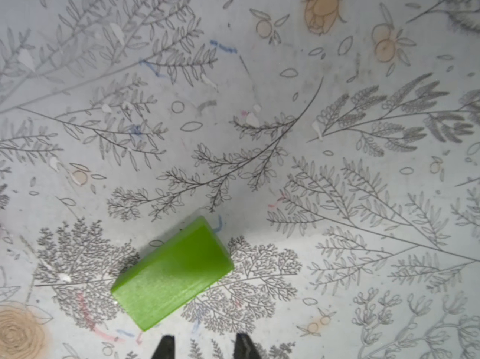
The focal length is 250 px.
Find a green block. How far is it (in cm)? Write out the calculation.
Pixel: (172, 272)
Endpoints: (124, 310), (219, 240)
Apparent size = sqrt((219 - 124)^2 + (310 - 240)^2) = 118 px
Physical size: about 6.1 cm
Distance from the camera = focal length * physical size / apparent size = 250 * 6.1 / 118 = 12.9 cm
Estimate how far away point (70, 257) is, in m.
0.141
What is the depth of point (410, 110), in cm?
13.4
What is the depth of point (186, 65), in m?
0.124
